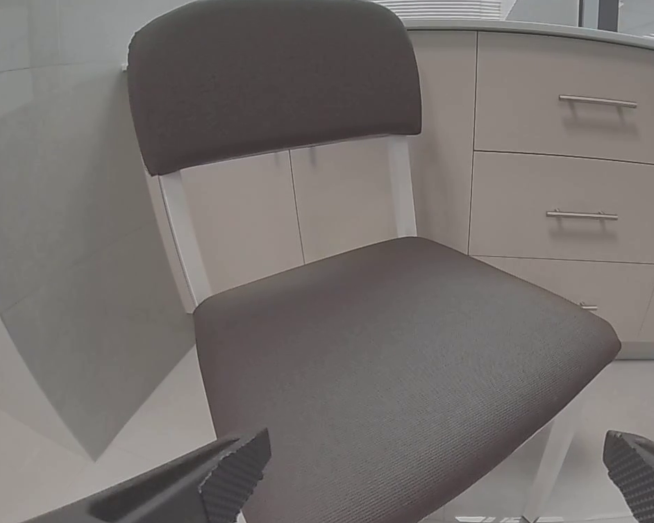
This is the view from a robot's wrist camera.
Given the spot at pixel [280, 362] and the spot at pixel [291, 165], return the one closer to the camera.
spot at pixel [280, 362]

At what distance from the camera does the spot at pixel [187, 55] appear in centimetres? Number only.
38.1

Along the viewing direction, how far away is the spot at pixel [543, 206] in centimetres? Number only.
62.1

Order the spot at pixel [327, 342] and the spot at pixel [389, 130] by distance to the camera: which is closest?
spot at pixel [327, 342]

Camera distance of the spot at pixel [539, 72] in centimetres? Number only.
51.9

Using depth, how far is the spot at pixel [543, 206] from the spot at pixel [291, 165] in centimetres? Number only.
52.8

